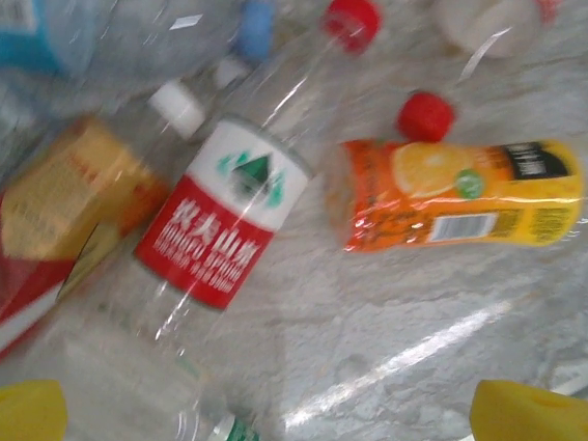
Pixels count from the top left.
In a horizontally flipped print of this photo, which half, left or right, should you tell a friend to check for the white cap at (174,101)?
right
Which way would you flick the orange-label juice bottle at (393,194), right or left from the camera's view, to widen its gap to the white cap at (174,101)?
right
